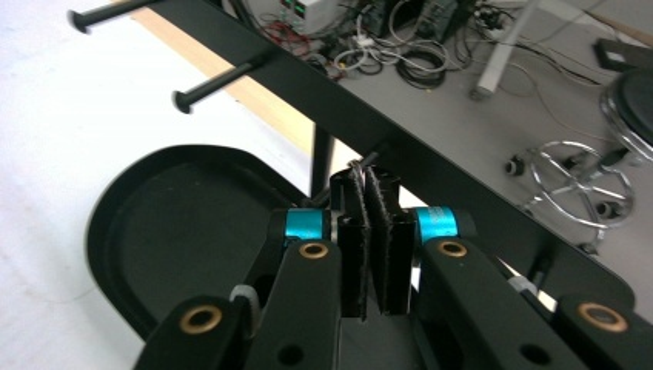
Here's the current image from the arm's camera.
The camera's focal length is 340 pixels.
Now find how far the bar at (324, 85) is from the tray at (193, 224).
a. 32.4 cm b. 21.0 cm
b
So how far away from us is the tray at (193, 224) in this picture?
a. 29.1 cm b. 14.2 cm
a
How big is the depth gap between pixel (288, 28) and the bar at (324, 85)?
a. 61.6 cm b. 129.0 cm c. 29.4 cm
b
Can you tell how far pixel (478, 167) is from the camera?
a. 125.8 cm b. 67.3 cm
a
